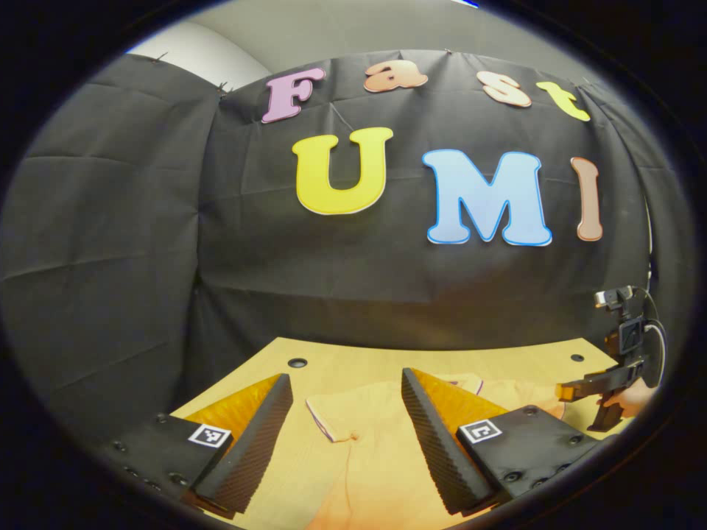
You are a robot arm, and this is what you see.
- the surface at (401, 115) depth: 67.6 centimeters.
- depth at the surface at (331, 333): 76.9 centimeters.
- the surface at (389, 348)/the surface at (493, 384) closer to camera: The surface at (493, 384).
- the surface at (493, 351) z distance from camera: 62.3 centimeters.
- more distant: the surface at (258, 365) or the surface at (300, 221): The surface at (300, 221).
